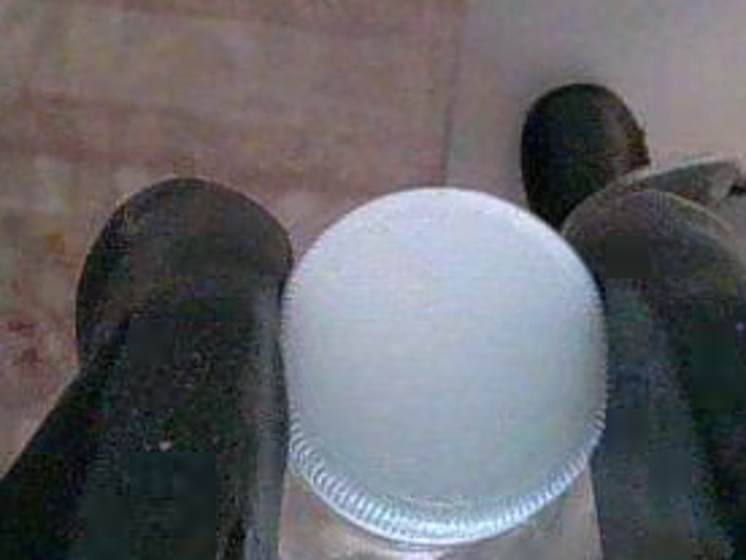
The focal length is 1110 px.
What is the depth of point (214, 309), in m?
0.08
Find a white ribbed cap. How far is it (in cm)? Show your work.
Pixel: (441, 369)
Endpoints: (443, 190), (443, 542)
Size in the image = 542 − 190 = 352 px
Real size ≈ 2.8 cm
Distance = focal length × real size / size in the image = 1110 × 2.8 / 352 = 8.8 cm
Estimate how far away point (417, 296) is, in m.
0.09
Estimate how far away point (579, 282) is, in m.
0.09
